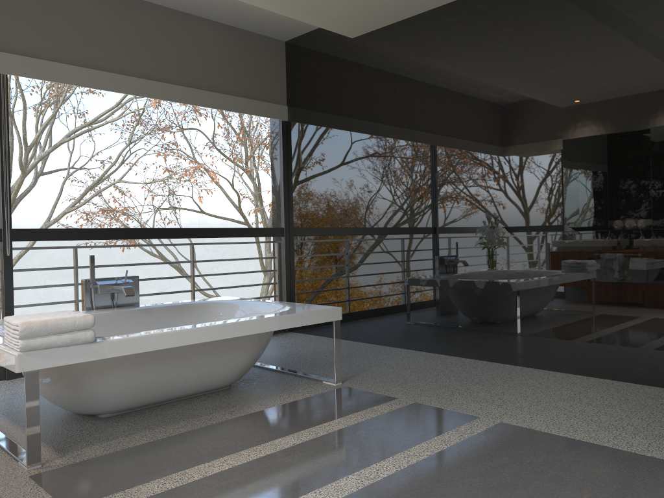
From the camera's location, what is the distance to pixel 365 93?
16.9ft

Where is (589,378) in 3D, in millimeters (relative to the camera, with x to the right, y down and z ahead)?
(1684, 885, 3766)

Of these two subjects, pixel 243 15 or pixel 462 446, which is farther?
pixel 243 15

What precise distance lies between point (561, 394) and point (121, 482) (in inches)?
96.8

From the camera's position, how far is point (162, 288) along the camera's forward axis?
252 inches

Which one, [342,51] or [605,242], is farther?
[342,51]

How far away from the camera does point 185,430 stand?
9.54 ft

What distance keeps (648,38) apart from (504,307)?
6.49 feet

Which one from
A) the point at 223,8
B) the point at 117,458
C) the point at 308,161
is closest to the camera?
the point at 117,458

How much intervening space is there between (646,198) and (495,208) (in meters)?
1.02

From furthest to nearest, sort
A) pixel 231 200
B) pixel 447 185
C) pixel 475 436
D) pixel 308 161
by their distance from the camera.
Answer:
pixel 231 200, pixel 308 161, pixel 447 185, pixel 475 436

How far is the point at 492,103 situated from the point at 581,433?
2472 millimetres

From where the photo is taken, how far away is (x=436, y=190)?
15.2 feet

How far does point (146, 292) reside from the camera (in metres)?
6.35

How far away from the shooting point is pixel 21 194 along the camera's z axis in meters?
16.3

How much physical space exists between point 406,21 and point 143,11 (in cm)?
221

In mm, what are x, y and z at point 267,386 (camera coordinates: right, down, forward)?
(-422, 935, 3763)

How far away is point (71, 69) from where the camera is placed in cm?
440

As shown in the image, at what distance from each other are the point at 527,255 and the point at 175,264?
1715 centimetres

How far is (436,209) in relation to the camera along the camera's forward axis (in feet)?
15.2

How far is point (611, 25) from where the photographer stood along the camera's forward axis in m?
3.66

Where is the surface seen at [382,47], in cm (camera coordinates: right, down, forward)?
(44, -170, 501)

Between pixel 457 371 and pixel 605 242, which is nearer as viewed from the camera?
pixel 605 242
